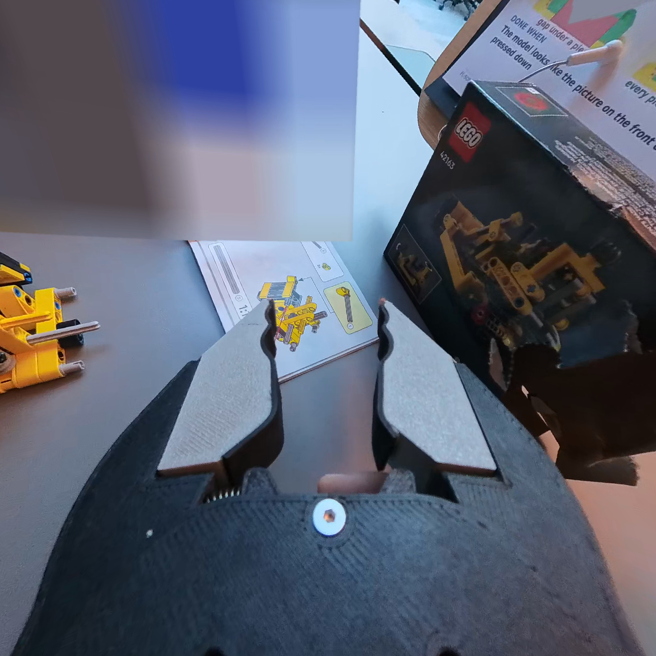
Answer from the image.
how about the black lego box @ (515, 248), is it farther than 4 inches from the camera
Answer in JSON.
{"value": true}
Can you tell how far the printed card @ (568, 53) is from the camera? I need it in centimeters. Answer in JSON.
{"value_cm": 17.6}
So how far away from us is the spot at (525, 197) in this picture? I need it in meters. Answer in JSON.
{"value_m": 0.125}
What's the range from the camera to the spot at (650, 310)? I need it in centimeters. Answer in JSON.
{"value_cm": 9.6}
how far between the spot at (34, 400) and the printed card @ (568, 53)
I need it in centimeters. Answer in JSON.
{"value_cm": 36.7}
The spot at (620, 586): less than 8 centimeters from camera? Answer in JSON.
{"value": false}
